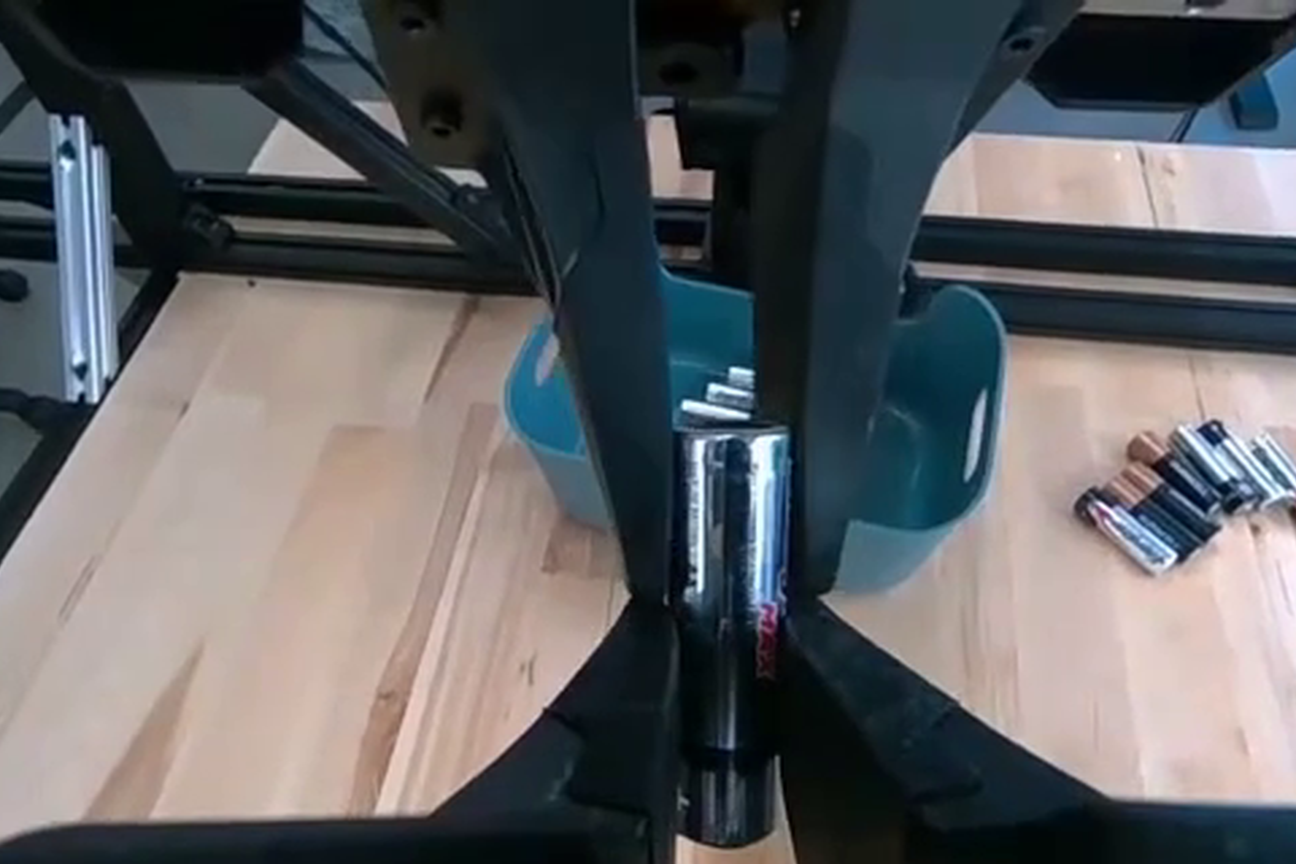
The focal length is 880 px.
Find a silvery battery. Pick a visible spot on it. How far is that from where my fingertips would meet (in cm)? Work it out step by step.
Where the fingertips would meet: pixel (730, 634), depth ≈ 10.9 cm
Silvery battery: pixel (733, 457), depth ≈ 9.3 cm
Ahead = object depth − fingertip depth = 9.3 − 10.9 = -1.6 cm
Right of the fingertips ≈ -0.1 cm
Down from the fingertips ≈ -2.1 cm
Total distance = √(ahead² + right² + down²) = √((-1.6)² + (-0.1)² + (-2.1)²) = 2.6 cm
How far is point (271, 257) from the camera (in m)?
0.533
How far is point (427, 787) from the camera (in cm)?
36.2
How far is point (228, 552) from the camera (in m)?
0.430
